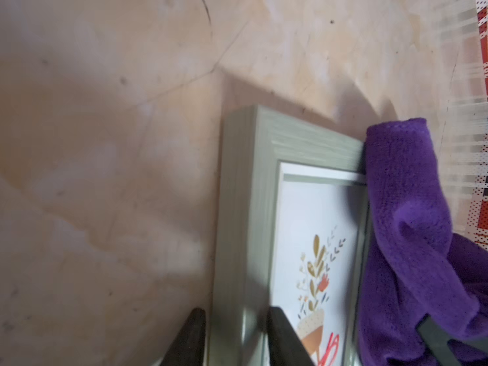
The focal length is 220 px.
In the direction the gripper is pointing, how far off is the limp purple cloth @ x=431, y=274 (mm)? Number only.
26
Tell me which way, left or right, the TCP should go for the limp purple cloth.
right
